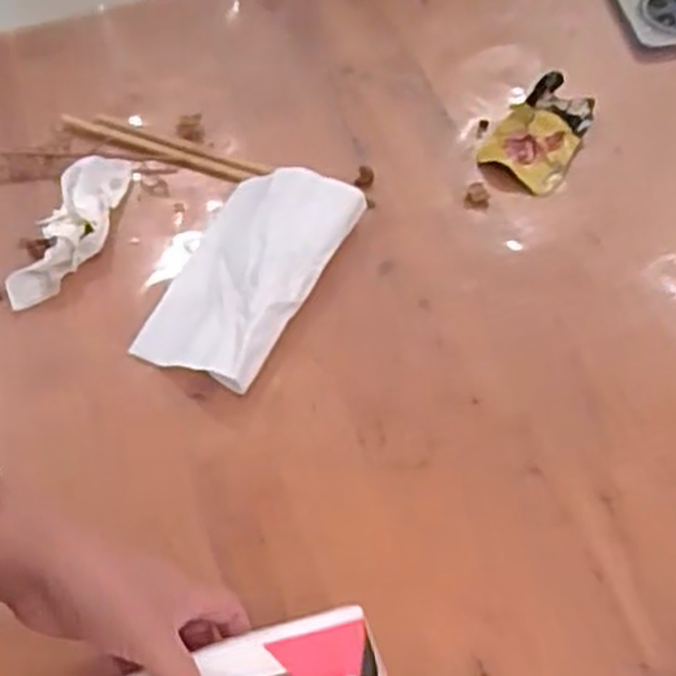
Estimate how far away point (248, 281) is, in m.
0.618
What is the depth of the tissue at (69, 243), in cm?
66.7
